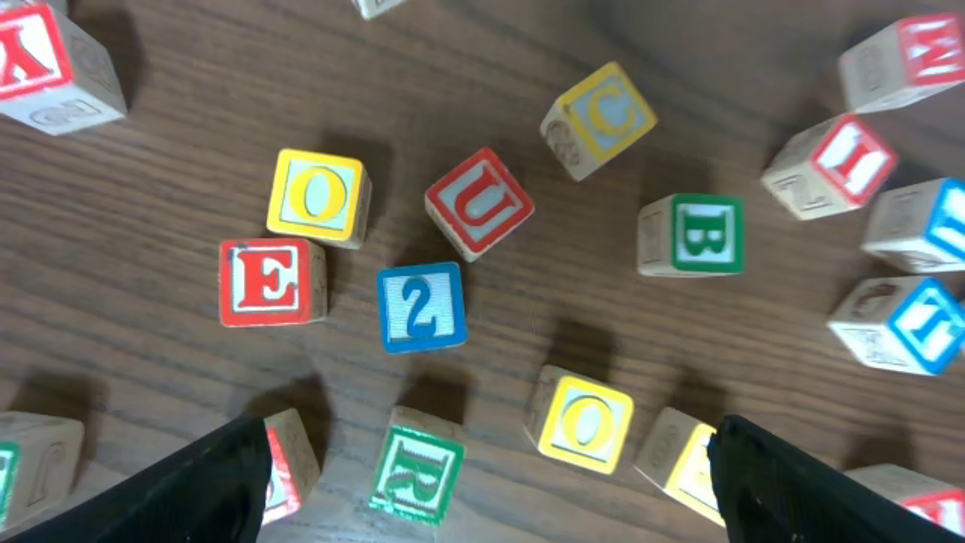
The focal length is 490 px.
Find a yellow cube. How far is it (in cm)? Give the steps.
Position in the image: (323, 186)
Endpoints: (313, 239), (328, 156)
Apparent size = √((328 - 313)² + (239 - 156)²) = 84 px
True size ≈ 3.0 cm
Depth = focal length · true size / apparent size = 490 · 3.0 / 84 = 17.5 cm
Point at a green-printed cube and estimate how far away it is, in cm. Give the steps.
Position in the image: (691, 223)
Endpoints: (638, 236), (744, 236)
Apparent size = 744 - 638 = 106 px
True size ≈ 4.0 cm
Depth = focal length · true size / apparent size = 490 · 4.0 / 106 = 18.5 cm
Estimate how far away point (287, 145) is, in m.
0.201
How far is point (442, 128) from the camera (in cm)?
20.8
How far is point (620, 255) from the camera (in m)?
0.213
